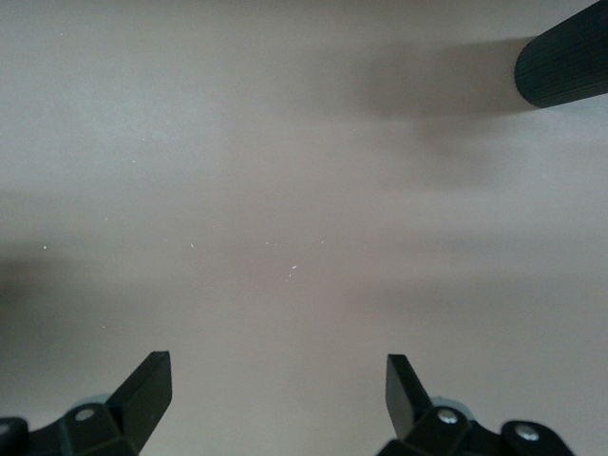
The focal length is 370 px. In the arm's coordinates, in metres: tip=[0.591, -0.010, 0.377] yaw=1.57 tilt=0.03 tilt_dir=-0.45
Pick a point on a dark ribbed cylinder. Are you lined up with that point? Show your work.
Dark ribbed cylinder: at (562, 66)
Going straight down, the gripper lands at: (299, 233)
Error right in the image ≈ 0.294 m
Error up in the image ≈ 0.199 m
Image right, in the arm's axes = (cos(yaw), sin(yaw)) = (cos(1.57), sin(1.57)) = (0.001, 1.000)
Image up, in the arm's axes = (-sin(yaw), cos(yaw)) = (-1.000, 0.001)
Move = error right · image right + error up · image up = 0.294 · (0.001, 1.000) + 0.199 · (-1.000, 0.001) = (-0.199, 0.294) m
New position = tip + move = (0.591, -0.010) + (-0.199, 0.294) = (0.392, 0.284) m
Length of the move = √((-0.199)² + 0.294²) = 0.355 m
Lined up (within 0.02 m)? 0.355 ≥ 0.02, so no
